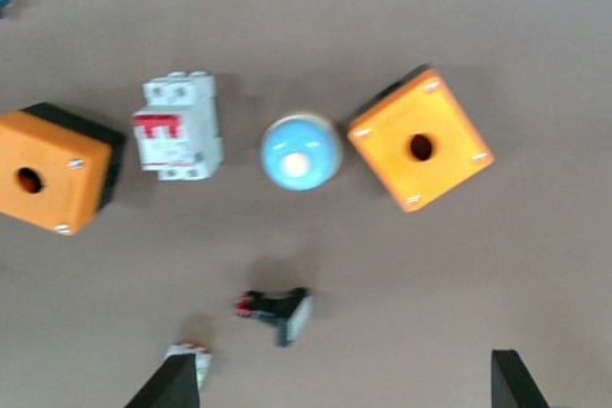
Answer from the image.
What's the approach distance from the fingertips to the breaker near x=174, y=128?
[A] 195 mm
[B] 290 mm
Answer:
A
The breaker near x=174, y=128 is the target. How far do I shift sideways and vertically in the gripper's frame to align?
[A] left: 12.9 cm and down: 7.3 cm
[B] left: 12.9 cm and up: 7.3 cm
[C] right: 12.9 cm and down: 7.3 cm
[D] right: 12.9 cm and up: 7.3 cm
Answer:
B
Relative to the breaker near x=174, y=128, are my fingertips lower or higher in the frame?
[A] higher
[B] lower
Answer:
B
